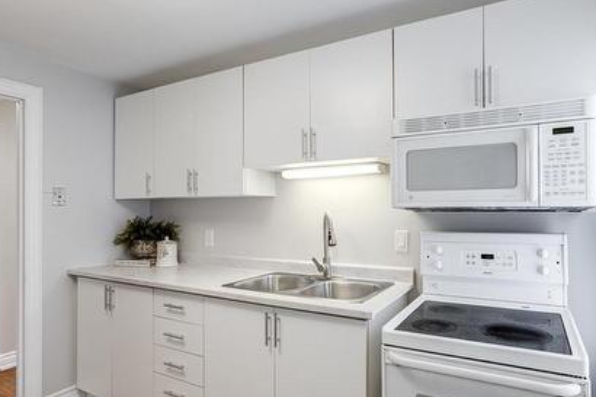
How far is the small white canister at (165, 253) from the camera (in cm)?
255.9
